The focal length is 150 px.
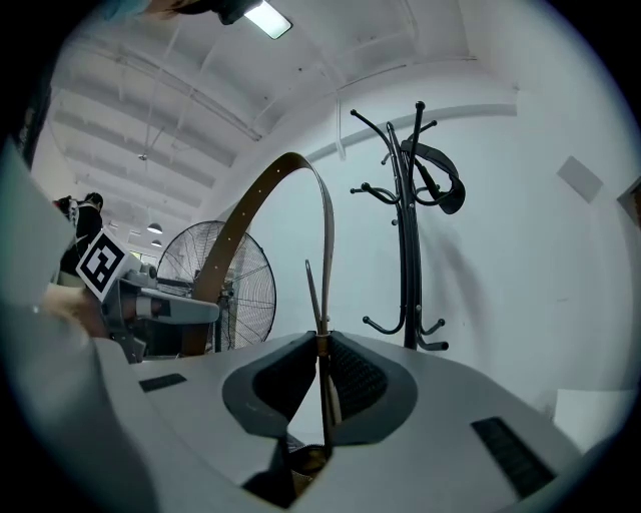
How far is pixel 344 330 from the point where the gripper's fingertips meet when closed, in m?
0.631

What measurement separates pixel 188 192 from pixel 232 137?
2.464 m

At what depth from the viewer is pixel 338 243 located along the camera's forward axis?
802mm

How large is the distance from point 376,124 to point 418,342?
1195 millimetres

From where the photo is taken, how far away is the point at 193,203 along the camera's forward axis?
3871mm

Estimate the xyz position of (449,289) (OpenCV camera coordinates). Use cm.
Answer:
(47.4, 12.3, 46.2)

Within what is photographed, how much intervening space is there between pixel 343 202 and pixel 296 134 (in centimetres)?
124.6

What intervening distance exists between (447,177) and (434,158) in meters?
0.379

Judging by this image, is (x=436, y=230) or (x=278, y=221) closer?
(x=436, y=230)

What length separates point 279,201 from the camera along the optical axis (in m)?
1.257

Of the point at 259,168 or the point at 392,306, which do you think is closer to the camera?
the point at 392,306

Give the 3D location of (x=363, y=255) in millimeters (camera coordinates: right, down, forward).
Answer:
(193, -1, 703)

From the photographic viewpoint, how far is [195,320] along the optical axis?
135 millimetres

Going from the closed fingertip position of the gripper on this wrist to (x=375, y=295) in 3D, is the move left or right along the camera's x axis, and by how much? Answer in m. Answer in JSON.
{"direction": "right", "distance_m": 0.235}

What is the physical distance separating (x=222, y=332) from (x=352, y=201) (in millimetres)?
1058

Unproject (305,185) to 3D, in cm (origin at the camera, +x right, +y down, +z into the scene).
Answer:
(-12.6, -54.2, 110.2)

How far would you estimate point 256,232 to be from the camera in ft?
4.434

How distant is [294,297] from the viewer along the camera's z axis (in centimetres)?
88.0

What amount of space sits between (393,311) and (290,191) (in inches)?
44.75

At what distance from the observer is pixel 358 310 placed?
647 millimetres

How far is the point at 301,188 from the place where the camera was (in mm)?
1123

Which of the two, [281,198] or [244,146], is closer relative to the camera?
[281,198]

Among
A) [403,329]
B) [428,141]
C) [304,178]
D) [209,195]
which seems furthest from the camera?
[209,195]

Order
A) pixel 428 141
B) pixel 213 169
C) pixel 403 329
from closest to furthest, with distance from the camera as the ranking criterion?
pixel 403 329 < pixel 428 141 < pixel 213 169

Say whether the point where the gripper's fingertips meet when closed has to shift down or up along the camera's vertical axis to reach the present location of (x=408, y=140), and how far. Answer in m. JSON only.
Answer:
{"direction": "up", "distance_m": 0.422}

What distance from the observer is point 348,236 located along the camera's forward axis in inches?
30.59

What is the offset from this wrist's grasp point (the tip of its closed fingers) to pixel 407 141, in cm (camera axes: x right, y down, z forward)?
(27.9, -42.0, 27.3)
